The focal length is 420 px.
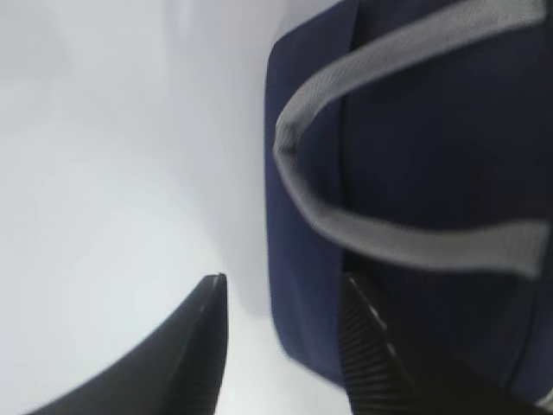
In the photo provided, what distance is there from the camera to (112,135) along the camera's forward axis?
1.104 ft

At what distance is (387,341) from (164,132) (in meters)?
0.290

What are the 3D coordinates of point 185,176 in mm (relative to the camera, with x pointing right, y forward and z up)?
(-73, 342, 13)

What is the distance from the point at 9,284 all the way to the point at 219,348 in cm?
30.1

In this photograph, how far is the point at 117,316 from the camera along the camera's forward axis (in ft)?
1.120

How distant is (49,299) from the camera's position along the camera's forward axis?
1.105 ft

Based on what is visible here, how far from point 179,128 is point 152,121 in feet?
0.070

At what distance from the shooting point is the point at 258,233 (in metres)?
0.347

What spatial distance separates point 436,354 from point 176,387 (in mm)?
47

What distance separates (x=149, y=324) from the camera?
13.52 inches

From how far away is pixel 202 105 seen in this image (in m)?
0.341

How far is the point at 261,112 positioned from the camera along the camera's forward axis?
345 millimetres

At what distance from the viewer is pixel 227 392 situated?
0.350 meters

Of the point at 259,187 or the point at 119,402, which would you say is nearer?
the point at 119,402

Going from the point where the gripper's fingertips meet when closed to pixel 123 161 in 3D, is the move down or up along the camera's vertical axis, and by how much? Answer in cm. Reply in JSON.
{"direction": "up", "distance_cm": 6.0}

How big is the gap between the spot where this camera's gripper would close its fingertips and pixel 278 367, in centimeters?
25.7

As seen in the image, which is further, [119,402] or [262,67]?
[262,67]

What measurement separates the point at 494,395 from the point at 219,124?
30.1 centimetres

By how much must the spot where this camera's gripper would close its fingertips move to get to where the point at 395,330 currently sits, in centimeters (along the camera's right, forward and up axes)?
(2.1, -3.3, 0.7)

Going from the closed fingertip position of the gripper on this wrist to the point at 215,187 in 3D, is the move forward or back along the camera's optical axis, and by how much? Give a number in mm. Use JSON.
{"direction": "forward", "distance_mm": 224}

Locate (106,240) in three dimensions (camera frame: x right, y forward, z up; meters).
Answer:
(-0.135, 0.339, -0.038)

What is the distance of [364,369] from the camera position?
94 mm

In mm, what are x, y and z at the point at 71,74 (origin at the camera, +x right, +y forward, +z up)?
(-159, 333, 91)

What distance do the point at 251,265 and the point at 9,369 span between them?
206 mm

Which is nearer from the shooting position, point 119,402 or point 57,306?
point 119,402
